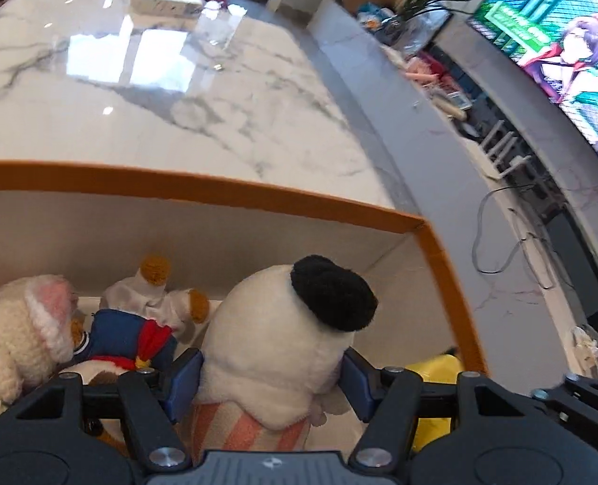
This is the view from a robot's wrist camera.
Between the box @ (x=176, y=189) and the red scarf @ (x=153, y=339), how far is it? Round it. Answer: 6 cm.
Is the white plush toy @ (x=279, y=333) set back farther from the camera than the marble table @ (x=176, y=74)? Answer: No.
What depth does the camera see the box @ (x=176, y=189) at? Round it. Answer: 13 cm.
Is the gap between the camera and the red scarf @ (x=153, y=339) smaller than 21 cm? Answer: Yes.
